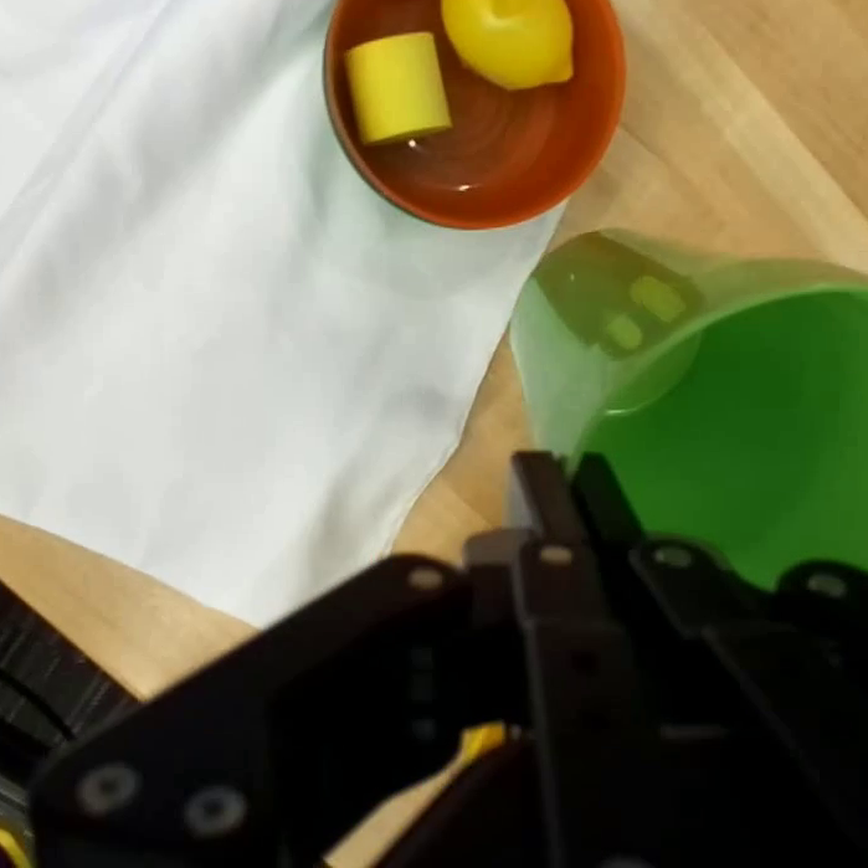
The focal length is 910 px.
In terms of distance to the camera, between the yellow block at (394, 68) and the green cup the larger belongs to the yellow block.
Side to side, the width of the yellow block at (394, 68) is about 0.037 m.
